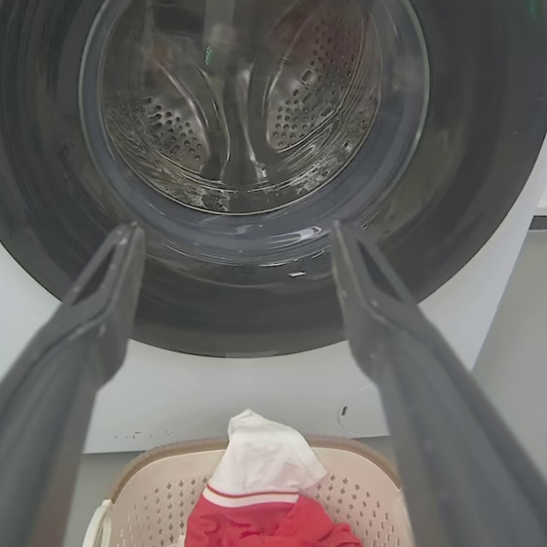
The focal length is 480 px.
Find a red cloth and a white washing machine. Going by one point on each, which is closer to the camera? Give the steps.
Red cloth: pixel (265, 534), depth ≈ 49.1 cm
White washing machine: pixel (222, 57), depth ≈ 44.5 cm
Comparison: 44.5 < 49.1
Closer: white washing machine
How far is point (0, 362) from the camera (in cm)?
52.4
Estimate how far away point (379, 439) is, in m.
0.654
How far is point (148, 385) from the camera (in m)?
0.561
